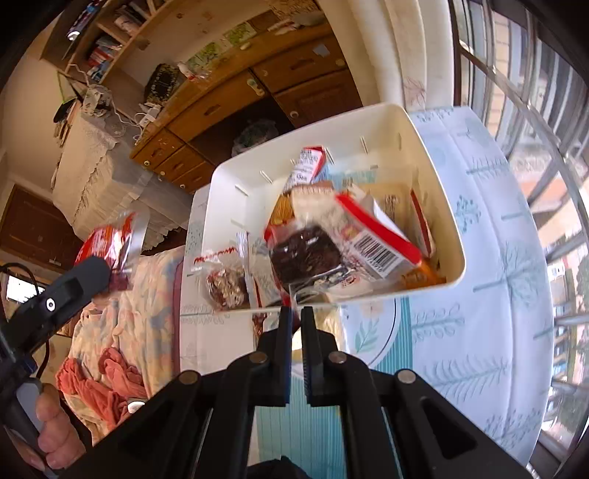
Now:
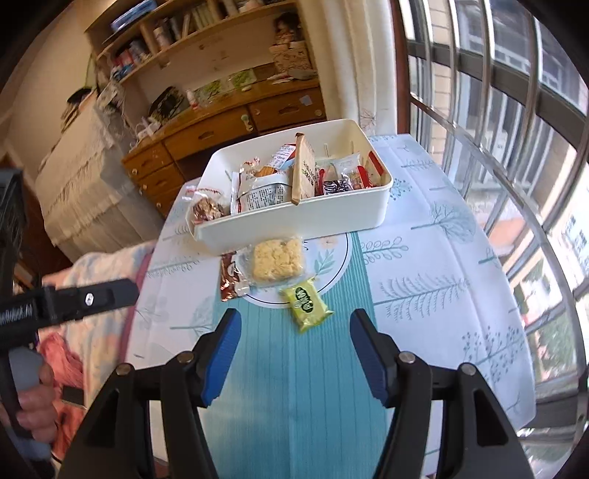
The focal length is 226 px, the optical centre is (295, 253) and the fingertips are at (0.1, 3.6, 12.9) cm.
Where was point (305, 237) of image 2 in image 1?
[345, 301]
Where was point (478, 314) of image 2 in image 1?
[510, 398]
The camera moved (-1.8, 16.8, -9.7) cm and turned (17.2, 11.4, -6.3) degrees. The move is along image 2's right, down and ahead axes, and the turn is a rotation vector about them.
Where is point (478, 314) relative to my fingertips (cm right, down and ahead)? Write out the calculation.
In image 1: (510, 398)
Lens distortion: too large to triangulate
Estimated depth ~ 21.6 cm
Right of the camera ~ 24.1 cm
Down from the camera ~ 8.1 cm
From the fingertips = (right, down, depth) - fingertips = (24.1, 8.1, 21.6) - (0.1, 3.6, 12.9) = (24.0, 4.5, 8.7) cm
Between the fingers? no
